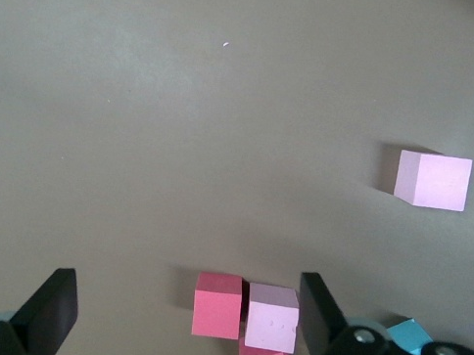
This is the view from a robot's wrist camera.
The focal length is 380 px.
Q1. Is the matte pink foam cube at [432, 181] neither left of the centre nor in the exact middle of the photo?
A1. Yes.

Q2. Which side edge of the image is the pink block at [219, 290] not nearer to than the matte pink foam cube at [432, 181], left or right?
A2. Right.

